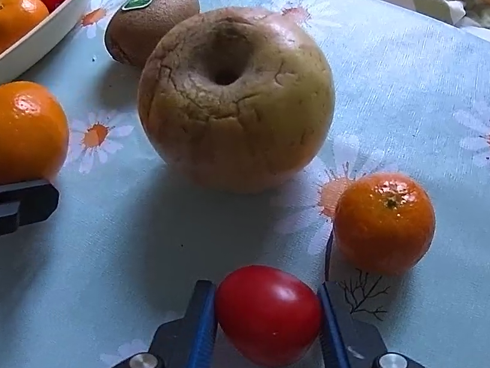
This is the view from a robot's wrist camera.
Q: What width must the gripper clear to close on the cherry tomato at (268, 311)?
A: 33 mm
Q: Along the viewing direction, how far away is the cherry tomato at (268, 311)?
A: 102 mm
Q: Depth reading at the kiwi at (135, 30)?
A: 172 mm
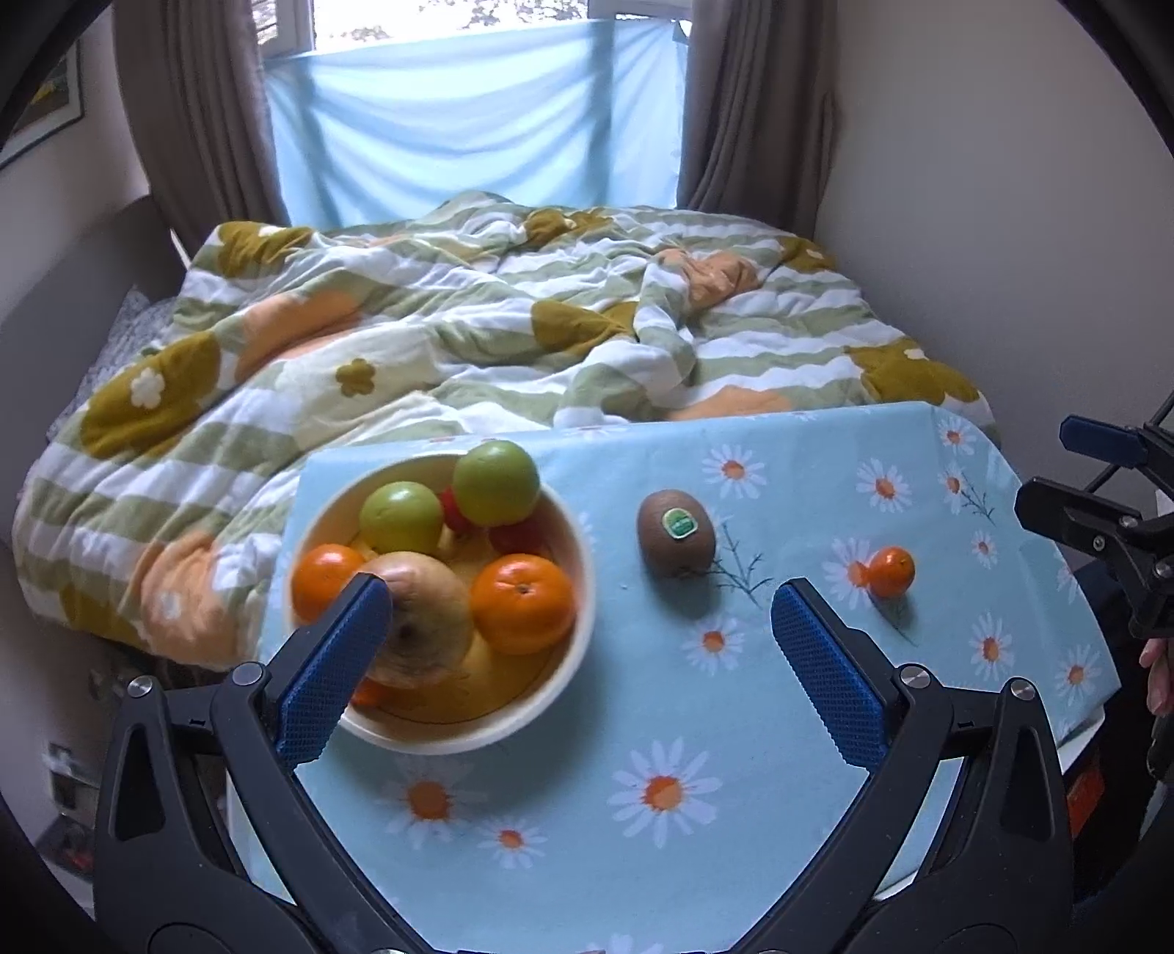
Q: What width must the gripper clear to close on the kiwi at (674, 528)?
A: 50 mm
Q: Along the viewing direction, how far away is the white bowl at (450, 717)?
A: 218 mm
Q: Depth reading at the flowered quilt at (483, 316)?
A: 717 mm
